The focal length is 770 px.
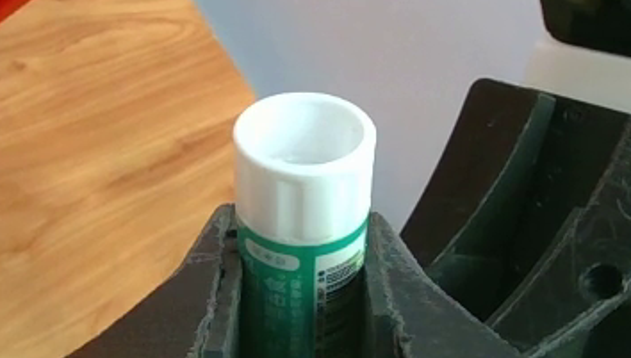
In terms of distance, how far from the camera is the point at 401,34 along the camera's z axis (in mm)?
779

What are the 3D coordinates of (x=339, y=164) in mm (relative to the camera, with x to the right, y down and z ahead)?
(3, -2, 97)

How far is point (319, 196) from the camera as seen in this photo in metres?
0.099

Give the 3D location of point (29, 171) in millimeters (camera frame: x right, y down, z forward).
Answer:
(-195, -5, 525)

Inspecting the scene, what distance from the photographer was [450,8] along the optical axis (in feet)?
2.466

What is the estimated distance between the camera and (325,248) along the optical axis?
104 mm

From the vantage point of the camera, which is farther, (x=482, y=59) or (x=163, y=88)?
(x=482, y=59)

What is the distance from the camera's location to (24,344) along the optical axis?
0.462m

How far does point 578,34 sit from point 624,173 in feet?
0.176

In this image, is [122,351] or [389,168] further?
[389,168]

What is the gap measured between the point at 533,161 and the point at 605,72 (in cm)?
3.4

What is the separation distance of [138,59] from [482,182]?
530 mm

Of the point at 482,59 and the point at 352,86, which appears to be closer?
the point at 482,59

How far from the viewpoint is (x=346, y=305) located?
113 mm

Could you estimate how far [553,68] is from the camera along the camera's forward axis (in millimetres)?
218

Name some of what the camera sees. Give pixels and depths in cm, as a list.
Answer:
- glue stick (303, 287): 10.8 cm

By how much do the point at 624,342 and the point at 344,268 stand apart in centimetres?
9.7

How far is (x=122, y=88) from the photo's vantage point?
2.096 feet
